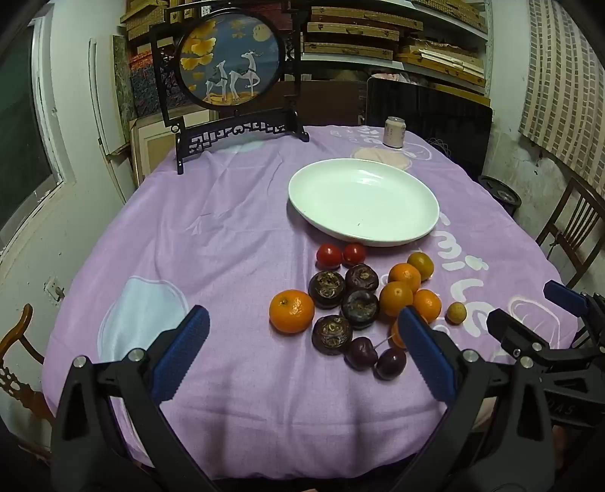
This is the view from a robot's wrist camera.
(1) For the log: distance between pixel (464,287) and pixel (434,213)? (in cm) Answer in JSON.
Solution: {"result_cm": 13.1}
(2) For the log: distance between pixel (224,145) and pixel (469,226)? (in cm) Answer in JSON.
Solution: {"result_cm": 65.6}
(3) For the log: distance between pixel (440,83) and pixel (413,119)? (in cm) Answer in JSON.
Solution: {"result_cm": 43.9}
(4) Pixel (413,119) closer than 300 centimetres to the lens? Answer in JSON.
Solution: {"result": true}
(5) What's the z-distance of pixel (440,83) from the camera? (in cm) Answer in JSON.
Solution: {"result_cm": 109.7}
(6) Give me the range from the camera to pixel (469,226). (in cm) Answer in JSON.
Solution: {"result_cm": 34.5}
